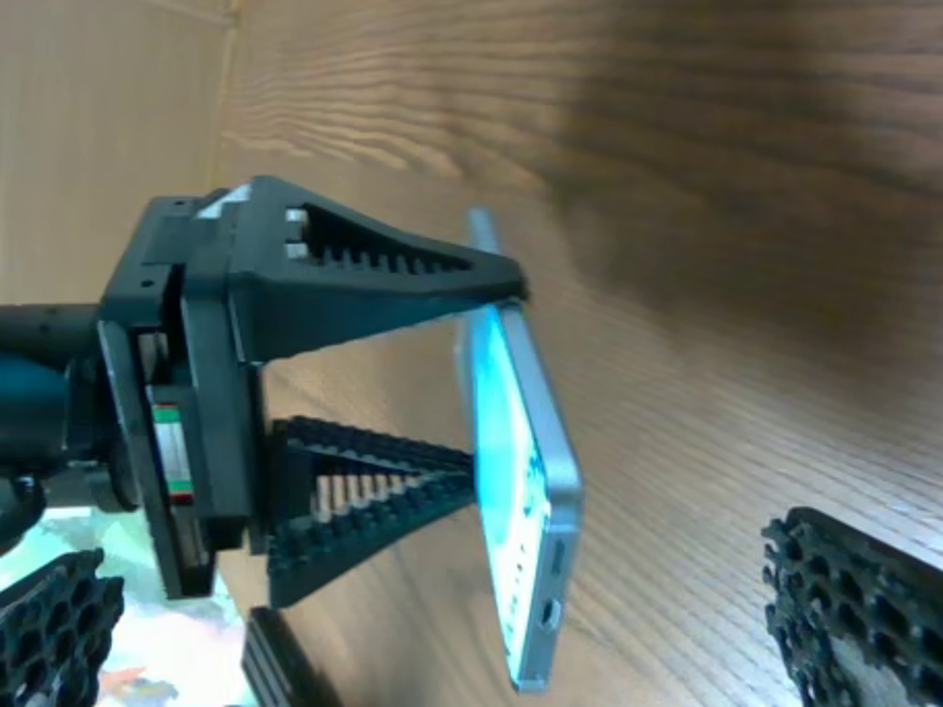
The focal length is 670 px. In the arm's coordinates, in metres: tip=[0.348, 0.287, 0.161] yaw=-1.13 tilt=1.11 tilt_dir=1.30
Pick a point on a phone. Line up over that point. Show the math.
Phone: pixel (528, 476)
Spot straight below the gripper: (926, 534)
Gap right in the picture ≈ -0.019 m
Gap up in the picture ≈ 0.016 m
Picture right, in the arm's axes = (cos(yaw), sin(yaw)) = (cos(-1.13), sin(-1.13)) = (0.427, -0.904)
Picture up, in the arm's axes = (-sin(yaw), cos(yaw)) = (0.904, 0.427)
Move = gap right · picture right + gap up · picture up = -0.019 · (0.427, -0.904) + 0.016 · (0.904, 0.427) = (0.006, 0.024) m
Goal = tip + move = (0.348, 0.287) + (0.006, 0.024) = (0.354, 0.311) m
Distance to move = √(0.006² + 0.024²) = 0.025 m
Already lined up (within 0.02 m)? 0.025 ≥ 0.02, so no
